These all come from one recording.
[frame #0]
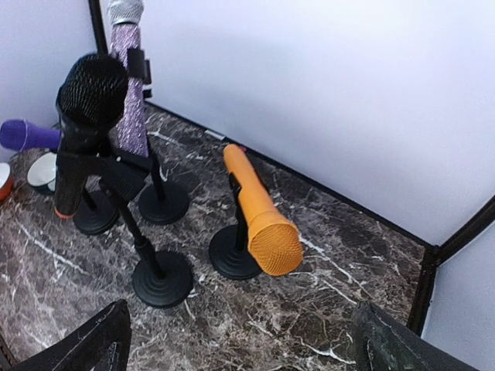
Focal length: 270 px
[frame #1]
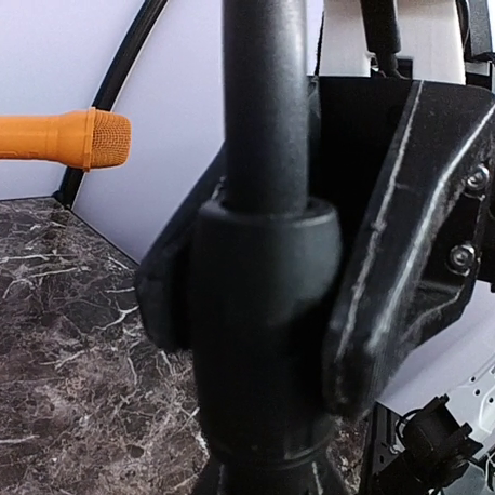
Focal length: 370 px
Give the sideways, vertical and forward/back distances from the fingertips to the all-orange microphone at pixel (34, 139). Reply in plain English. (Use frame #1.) Roughly 16.5 cm to the left, 7.6 cm up and 17.3 cm forward.
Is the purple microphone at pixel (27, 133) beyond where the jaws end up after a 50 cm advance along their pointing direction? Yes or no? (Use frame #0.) No.
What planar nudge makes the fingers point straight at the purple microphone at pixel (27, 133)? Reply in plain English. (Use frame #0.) Roughly 27.7 cm to the left and 3.6 cm up.
